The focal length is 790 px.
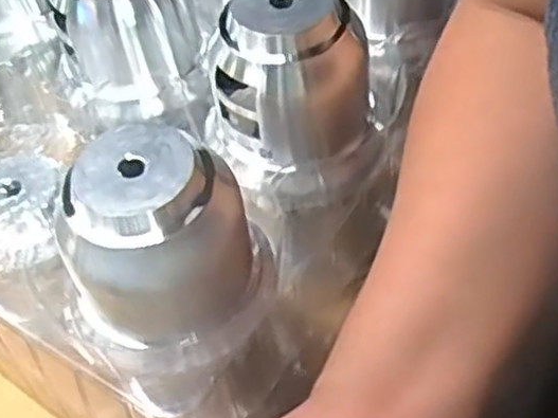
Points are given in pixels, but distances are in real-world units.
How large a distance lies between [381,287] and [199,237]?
7.3cm

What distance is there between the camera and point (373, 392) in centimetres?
28.8

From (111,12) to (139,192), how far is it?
0.136m

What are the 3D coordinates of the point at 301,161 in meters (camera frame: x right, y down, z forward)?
(0.010, -0.022, 0.367)

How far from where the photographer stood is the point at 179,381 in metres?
0.321

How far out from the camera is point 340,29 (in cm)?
34.1

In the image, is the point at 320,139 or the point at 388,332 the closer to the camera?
the point at 388,332

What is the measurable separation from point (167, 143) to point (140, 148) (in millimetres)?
11

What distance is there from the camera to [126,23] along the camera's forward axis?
38.2cm

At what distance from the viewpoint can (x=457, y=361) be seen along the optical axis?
28.8 centimetres

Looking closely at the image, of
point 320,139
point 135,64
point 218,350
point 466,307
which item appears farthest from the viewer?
point 135,64

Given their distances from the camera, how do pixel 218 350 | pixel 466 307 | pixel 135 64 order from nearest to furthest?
pixel 466 307
pixel 218 350
pixel 135 64

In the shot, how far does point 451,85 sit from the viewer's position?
0.319 meters

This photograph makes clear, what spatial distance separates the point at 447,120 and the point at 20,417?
0.870 ft

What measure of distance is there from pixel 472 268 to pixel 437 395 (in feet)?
0.157

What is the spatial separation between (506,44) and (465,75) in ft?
0.065

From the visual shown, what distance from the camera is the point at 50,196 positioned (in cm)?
39.0

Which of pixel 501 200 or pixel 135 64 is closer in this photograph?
pixel 501 200

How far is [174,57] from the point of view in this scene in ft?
1.341

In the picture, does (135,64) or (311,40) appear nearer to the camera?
(311,40)

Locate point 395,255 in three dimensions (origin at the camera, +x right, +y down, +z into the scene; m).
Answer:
(0.045, 0.018, 0.306)

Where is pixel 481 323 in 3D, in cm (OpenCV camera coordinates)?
(7.4, 4.2, 29.1)

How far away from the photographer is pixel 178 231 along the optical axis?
11.12 inches
